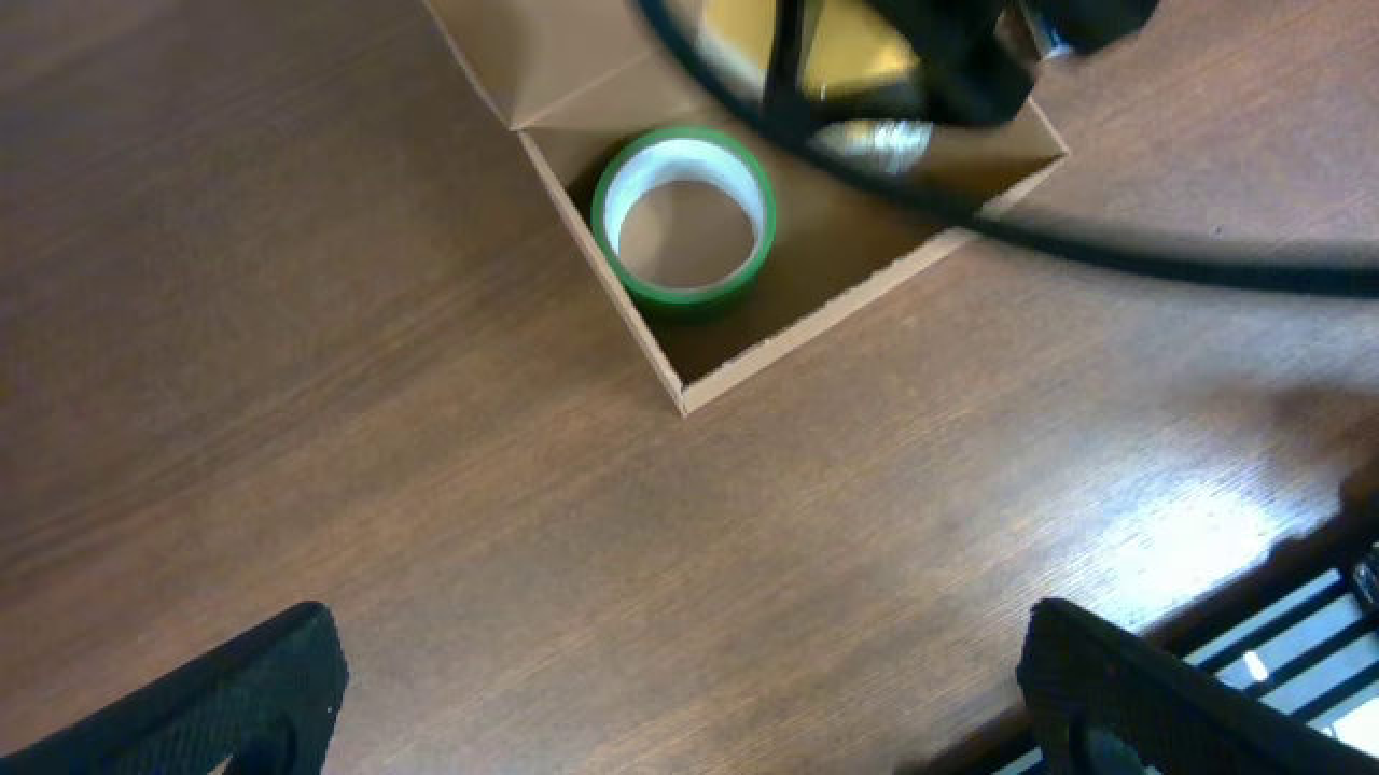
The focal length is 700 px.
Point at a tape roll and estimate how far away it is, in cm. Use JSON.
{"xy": [681, 153], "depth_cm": 36.1}
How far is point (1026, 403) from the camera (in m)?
0.376
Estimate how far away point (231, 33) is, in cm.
41.2
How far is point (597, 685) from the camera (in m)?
0.363
